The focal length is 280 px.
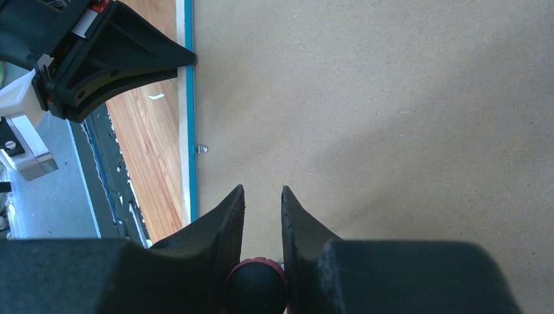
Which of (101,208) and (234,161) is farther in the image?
(101,208)

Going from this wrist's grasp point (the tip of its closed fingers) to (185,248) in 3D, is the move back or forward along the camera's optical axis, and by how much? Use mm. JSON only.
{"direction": "back", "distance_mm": 80}

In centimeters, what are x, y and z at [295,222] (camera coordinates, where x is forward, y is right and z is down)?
(9.3, 0.7, 2.2)

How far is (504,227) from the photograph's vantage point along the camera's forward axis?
0.15 meters

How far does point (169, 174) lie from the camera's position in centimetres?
33.3

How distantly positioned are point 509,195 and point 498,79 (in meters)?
0.06

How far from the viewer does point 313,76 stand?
213 millimetres

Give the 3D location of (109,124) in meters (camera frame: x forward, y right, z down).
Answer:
(0.419, -0.247, -0.046)

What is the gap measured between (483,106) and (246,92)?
17.4 centimetres

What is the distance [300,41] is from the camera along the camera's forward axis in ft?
0.72

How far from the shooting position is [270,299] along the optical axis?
3.39 inches

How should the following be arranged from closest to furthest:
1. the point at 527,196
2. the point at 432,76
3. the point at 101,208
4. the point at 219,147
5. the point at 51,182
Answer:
the point at 527,196 < the point at 432,76 < the point at 219,147 < the point at 101,208 < the point at 51,182

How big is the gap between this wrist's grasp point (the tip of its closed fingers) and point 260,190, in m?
0.10

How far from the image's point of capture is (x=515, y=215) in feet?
0.48

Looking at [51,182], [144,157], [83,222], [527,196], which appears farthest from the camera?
[51,182]

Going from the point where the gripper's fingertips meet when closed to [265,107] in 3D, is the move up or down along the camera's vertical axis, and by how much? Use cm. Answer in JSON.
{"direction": "up", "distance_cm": 6.0}

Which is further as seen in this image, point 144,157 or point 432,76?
point 144,157

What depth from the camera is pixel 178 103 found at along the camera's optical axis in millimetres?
323

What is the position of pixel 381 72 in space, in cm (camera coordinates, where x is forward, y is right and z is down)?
(18.4, 7.1, -5.4)

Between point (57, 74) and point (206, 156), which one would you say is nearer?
point (57, 74)

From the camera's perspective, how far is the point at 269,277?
0.293 feet

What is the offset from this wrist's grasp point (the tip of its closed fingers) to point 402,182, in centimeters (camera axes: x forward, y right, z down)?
(2.8, 8.7, -0.2)

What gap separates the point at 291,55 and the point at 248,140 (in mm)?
81

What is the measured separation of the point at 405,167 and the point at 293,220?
0.367 ft

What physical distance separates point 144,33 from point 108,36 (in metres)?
0.03

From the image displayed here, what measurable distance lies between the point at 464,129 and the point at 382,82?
5.6cm

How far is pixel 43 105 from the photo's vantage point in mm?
227
